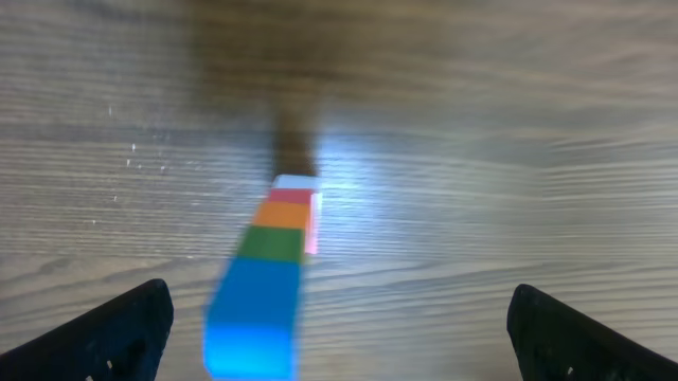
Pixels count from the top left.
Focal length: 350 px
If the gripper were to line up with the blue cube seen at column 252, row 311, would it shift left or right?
left
